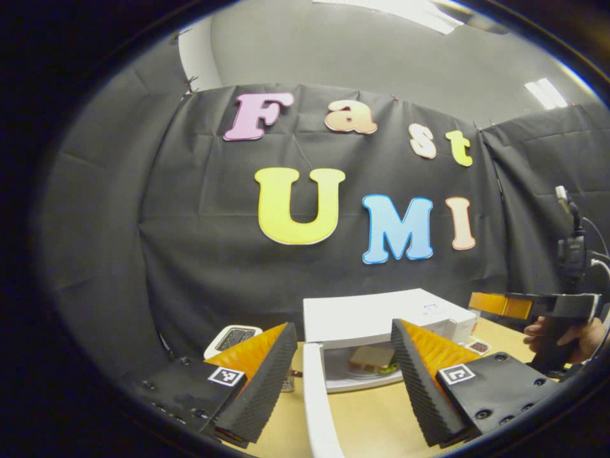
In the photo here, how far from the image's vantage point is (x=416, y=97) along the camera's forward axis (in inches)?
37.48

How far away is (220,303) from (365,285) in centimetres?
57.2

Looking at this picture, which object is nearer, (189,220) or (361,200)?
(189,220)

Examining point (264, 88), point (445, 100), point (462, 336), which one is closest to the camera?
point (462, 336)

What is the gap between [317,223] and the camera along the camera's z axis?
752mm

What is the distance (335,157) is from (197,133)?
62.6 cm

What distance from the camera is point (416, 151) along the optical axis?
83.0 cm

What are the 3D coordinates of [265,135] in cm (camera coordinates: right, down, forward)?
(-18.1, -44.5, 76.8)

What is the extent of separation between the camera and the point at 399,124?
834 mm

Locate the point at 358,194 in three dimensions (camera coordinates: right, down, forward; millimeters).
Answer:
(212, -162, 795)

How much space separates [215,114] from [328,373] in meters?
1.207

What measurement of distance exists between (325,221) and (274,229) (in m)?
0.194

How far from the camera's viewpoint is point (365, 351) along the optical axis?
0.502 meters

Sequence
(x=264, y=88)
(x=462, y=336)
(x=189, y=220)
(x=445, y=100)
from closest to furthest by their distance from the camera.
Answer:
(x=462, y=336)
(x=189, y=220)
(x=264, y=88)
(x=445, y=100)

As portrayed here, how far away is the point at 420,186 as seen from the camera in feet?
2.691

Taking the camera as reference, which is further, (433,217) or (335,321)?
(433,217)

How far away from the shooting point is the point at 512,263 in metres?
0.665

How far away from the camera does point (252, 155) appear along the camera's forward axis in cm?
75.1

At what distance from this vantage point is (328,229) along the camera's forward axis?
755 millimetres

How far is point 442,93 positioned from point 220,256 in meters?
1.898

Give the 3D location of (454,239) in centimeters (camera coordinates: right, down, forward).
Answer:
(72.6, 5.6, 79.9)

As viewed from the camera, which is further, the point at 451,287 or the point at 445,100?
the point at 445,100

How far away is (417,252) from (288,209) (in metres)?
0.590
